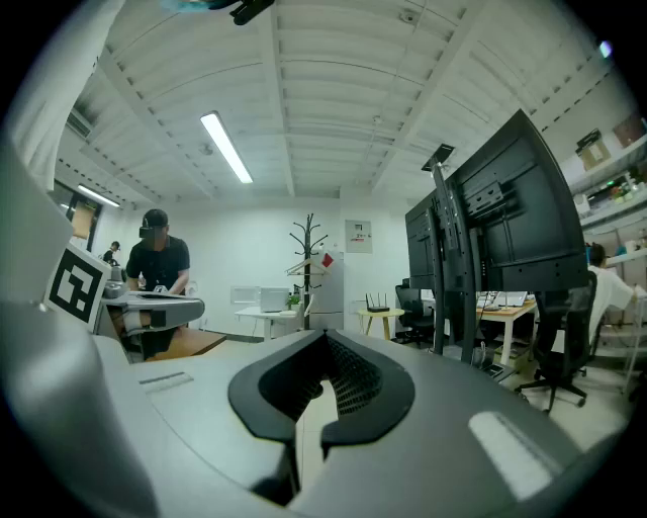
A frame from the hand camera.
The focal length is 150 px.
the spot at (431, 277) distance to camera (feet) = 3.0
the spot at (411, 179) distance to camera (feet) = 8.0
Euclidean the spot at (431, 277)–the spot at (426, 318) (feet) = 5.7
